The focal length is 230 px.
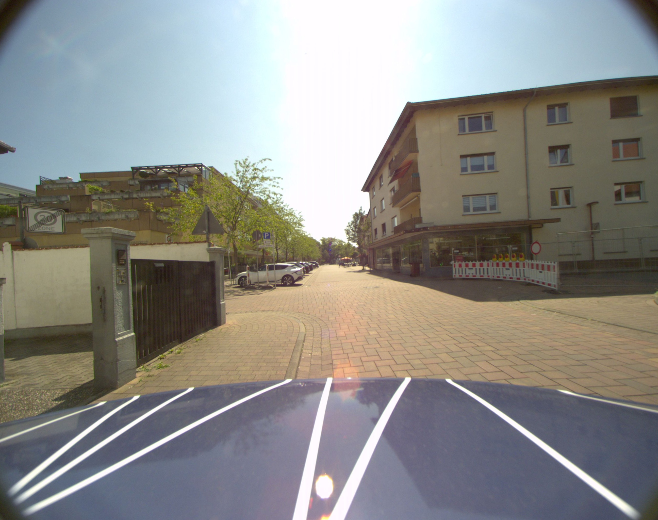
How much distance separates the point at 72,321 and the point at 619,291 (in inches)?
669

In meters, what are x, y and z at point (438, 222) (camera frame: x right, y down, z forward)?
(7.58, -2.81, 16.23)

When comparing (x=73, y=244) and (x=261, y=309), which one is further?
(x=261, y=309)

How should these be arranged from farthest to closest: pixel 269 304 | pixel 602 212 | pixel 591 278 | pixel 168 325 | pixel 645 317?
pixel 602 212 > pixel 591 278 > pixel 269 304 > pixel 645 317 > pixel 168 325

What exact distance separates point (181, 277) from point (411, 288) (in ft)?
31.3

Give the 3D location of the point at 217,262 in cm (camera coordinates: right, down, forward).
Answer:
(-272, 0, 557)

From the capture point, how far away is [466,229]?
1478cm

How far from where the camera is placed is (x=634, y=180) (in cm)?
1509

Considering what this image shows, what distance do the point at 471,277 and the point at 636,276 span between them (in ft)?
24.7

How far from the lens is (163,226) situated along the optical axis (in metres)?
18.2

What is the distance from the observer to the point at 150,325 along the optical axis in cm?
353

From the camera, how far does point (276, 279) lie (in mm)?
15309

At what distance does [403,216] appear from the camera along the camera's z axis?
20949 millimetres

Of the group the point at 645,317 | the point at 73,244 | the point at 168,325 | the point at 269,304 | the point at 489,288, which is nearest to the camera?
the point at 73,244

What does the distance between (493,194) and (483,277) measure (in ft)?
23.0

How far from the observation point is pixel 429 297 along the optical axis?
28.9 ft

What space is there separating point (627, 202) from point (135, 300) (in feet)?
84.5

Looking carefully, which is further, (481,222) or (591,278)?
(481,222)

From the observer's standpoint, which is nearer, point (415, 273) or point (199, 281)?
point (199, 281)

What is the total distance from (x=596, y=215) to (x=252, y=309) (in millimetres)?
22137

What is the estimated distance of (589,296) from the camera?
7.98m

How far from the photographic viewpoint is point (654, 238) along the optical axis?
15.0 m

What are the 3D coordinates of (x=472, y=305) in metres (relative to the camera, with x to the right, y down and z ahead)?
(4.51, 1.35, 7.35)
